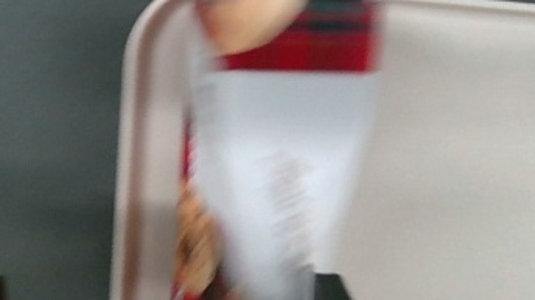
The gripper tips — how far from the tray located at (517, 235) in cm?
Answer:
19.1 centimeters.
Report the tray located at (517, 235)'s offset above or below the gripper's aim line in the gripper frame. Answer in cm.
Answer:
Down by 3.0 centimeters.
